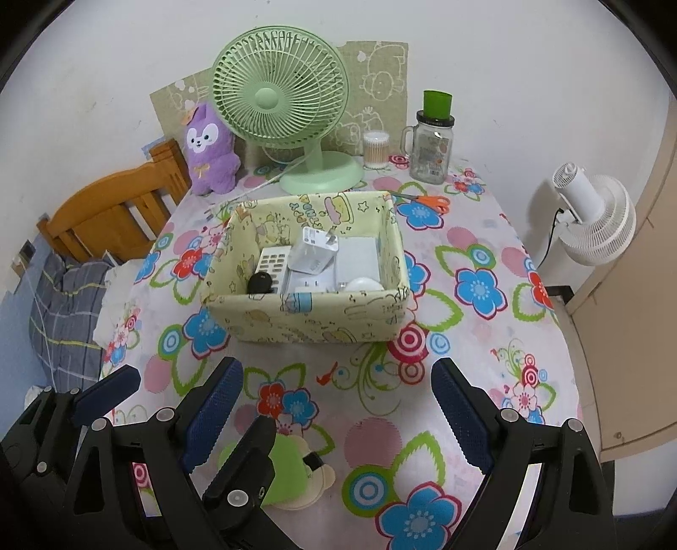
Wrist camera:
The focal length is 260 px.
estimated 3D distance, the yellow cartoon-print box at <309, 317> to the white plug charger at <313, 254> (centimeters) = 10.0
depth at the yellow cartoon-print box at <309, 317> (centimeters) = 23.6
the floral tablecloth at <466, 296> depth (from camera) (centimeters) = 31.4
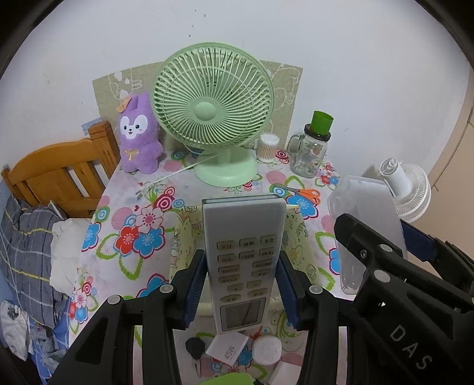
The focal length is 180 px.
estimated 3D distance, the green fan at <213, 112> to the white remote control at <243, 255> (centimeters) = 24.0
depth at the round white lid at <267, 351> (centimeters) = 21.4
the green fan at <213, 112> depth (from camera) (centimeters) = 25.7
